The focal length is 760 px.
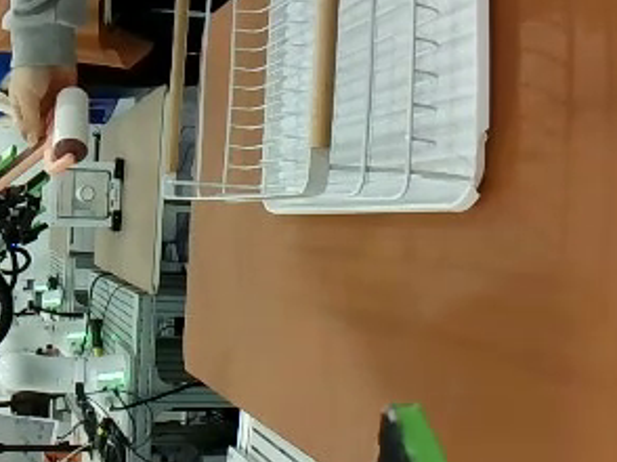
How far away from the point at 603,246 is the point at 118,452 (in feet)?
5.63

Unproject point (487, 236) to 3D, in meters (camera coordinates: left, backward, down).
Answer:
(-0.143, -0.594, 0.004)

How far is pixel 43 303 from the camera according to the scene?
2787 millimetres

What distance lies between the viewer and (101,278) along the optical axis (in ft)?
8.50

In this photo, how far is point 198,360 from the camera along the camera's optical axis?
4.469 feet

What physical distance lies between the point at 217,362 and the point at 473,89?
0.79 metres

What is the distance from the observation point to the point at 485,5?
22.91 inches

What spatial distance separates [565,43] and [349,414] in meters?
0.45

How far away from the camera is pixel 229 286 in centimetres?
121.8

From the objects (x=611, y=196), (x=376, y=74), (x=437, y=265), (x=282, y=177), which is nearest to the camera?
(x=611, y=196)

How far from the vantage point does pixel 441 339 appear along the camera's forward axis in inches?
25.31

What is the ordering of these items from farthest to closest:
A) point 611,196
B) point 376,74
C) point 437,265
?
point 376,74 → point 437,265 → point 611,196

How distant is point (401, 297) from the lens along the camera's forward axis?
71.3 centimetres

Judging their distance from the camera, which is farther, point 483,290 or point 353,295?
point 353,295

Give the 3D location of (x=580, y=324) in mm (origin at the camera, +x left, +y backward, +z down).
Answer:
(-183, -484, 61)

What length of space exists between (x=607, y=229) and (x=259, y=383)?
0.68m

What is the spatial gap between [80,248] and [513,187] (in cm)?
245.2

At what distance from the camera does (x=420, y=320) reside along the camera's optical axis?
67.6 centimetres

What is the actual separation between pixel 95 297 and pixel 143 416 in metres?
0.90

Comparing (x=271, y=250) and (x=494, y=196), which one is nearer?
(x=494, y=196)

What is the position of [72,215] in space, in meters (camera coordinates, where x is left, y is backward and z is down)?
(0.838, -2.616, -0.058)

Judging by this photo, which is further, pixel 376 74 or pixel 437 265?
pixel 376 74

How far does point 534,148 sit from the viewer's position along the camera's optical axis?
54.6 cm
